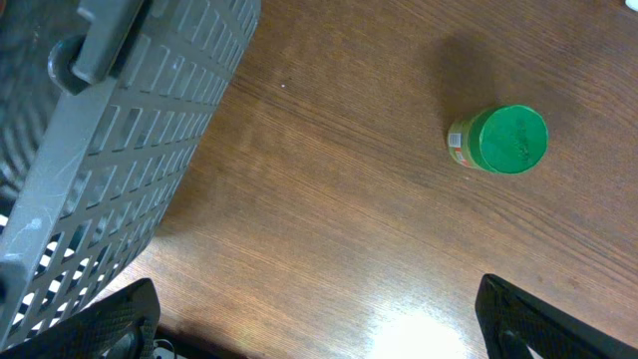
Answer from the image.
How far should the hand move laterally to line up with the green-lidded jar?
right 16.7 cm
Does reaching the grey slotted basket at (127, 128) mean moving the hand left or right?
left
